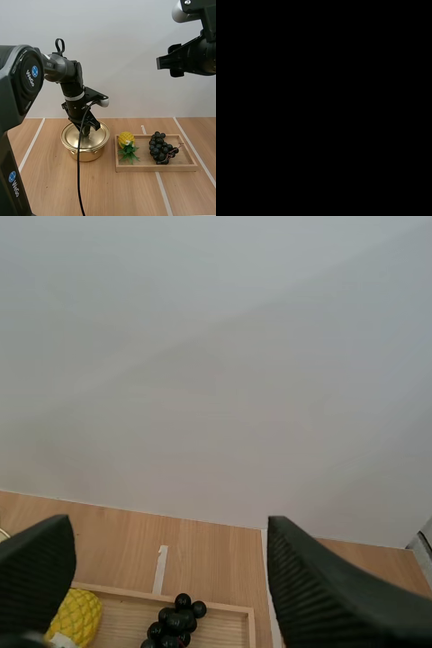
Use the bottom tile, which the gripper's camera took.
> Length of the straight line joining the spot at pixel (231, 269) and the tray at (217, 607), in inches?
Roughly 15.9 inches
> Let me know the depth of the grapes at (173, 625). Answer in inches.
Roughly 15.1 inches
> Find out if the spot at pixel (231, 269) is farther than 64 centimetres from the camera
No
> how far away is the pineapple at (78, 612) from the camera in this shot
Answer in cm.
Roughly 37.1 centimetres
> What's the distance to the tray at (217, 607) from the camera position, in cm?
Roughly 44.5 centimetres
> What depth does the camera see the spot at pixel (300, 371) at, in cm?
Roughly 42.2 centimetres
